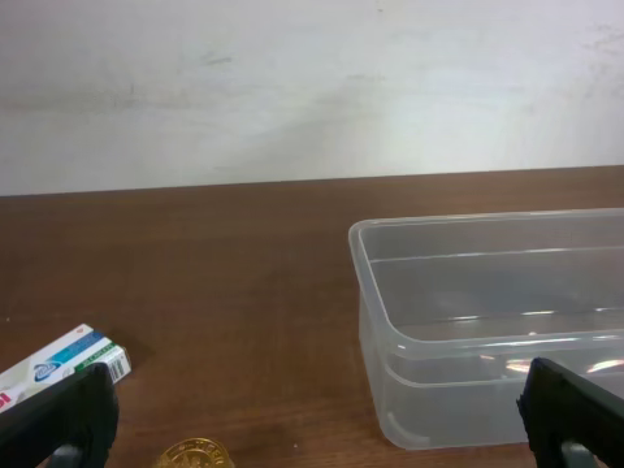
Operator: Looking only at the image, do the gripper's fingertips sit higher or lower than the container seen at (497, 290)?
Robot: lower
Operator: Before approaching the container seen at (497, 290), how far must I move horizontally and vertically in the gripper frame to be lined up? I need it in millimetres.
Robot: right 143 and down 122
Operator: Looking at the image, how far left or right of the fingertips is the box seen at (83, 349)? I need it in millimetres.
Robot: left 172
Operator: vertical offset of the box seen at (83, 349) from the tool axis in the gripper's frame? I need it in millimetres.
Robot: down 134
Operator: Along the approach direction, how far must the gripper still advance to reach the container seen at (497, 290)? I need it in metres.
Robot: 0.221
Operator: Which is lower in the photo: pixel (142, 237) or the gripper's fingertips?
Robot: the gripper's fingertips
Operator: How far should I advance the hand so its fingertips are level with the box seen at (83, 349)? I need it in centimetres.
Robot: 16.3
